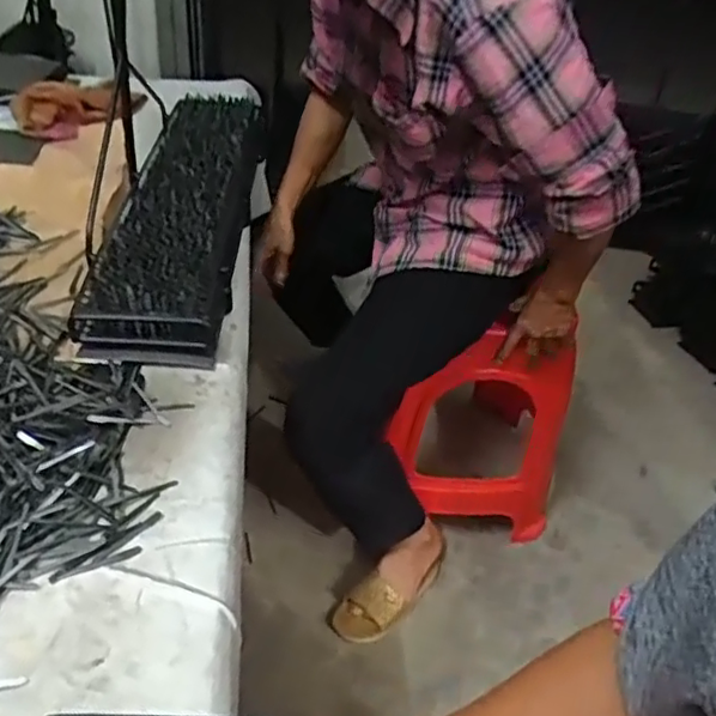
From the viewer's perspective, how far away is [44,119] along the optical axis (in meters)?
1.174

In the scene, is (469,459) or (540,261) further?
(469,459)

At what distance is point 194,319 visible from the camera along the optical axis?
74.8 cm

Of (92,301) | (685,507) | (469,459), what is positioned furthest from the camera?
(469,459)

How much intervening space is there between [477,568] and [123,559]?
94.6 centimetres

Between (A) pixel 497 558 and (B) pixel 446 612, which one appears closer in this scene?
(B) pixel 446 612

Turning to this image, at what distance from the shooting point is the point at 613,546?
1.482 meters

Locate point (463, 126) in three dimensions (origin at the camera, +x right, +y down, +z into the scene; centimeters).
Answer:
(12.8, -28.1, 86.3)

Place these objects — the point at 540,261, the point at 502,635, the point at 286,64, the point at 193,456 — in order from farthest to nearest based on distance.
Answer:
the point at 286,64 → the point at 502,635 → the point at 540,261 → the point at 193,456

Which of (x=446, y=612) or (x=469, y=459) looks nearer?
(x=446, y=612)

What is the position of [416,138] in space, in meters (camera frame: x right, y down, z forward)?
(0.075, -0.284, 0.920)

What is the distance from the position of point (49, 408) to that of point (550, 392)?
2.681 feet

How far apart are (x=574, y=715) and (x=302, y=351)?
1291 millimetres

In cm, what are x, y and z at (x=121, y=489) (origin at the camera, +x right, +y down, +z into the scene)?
(-21.2, 11.8, 63.8)

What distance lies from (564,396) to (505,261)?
0.314 m

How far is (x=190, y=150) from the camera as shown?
1.008m

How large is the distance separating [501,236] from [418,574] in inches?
24.06

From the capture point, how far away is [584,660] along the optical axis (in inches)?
15.62

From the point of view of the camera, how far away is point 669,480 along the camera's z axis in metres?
1.687

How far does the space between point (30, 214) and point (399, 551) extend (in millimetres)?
792

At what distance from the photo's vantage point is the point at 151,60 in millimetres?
1993

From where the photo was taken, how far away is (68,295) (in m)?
0.837

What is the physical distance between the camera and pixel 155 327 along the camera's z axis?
2.463 feet
